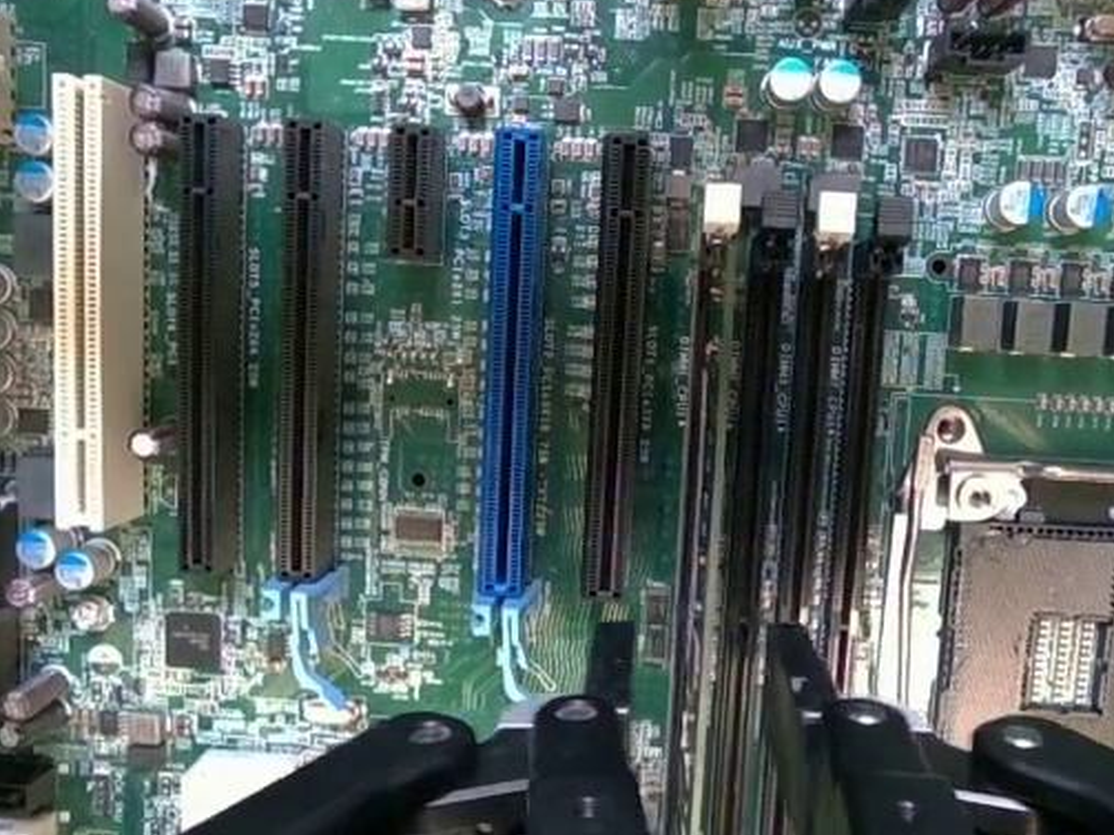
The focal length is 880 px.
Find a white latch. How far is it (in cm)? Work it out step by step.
Position in the image: (725, 202)
Opposite edges: (721, 182), (721, 240)
Size in pixels = 240 - 182 = 58 px
Physical size ≈ 1.0 cm
Depth = focal length * physical size / size in pixels = 880 * 1.0 / 58 = 15.2 cm
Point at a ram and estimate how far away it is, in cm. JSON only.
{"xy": [714, 528], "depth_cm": 17.8}
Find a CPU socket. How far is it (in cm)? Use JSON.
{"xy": [1068, 616], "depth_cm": 17.8}
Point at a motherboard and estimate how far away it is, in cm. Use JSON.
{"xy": [439, 437], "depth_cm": 18.0}
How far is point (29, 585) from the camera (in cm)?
17.2
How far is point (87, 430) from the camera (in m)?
0.166
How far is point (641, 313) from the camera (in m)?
0.172
